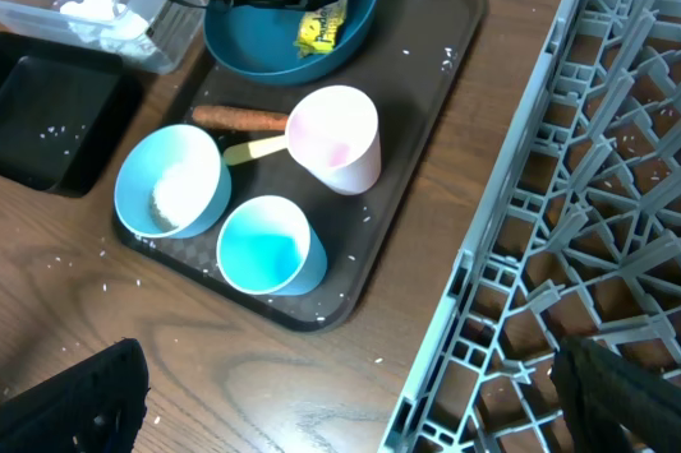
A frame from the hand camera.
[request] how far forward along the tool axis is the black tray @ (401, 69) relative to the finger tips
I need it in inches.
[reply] Still 15.3 in.
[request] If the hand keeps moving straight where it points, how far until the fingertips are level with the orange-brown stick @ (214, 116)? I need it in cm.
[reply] Approximately 37.7 cm.
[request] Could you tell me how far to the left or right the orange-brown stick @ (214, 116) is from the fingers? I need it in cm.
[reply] Estimate: 14.0 cm left.
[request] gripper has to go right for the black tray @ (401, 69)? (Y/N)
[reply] Y.
